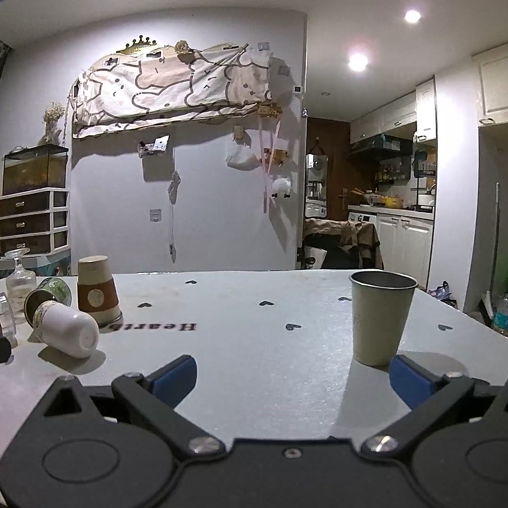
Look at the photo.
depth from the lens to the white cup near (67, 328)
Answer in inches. approx. 11.4 in
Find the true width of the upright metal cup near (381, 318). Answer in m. approx. 0.066 m
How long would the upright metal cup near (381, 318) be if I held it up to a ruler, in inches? approx. 4.8 in
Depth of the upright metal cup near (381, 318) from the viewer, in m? approx. 0.330 m
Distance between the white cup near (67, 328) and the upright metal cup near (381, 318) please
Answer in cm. approx. 37.8 cm
